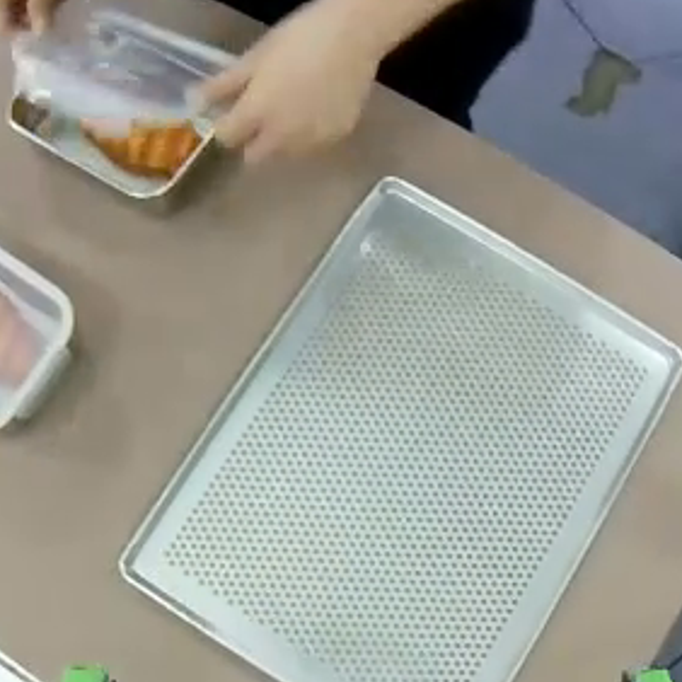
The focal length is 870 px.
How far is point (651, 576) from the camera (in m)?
0.685
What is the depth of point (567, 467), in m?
0.698
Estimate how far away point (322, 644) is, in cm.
66.7
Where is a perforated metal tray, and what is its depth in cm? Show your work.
Location: (378, 518)
Endpoints: (278, 681), (540, 263)
Apparent size = sqrt((540 - 278)**2 + (681 - 263)**2) = 493 px
True size ~ 40.9 cm
Distance = focal length * true size / apparent size = 870 * 40.9 / 493 = 72.2 cm
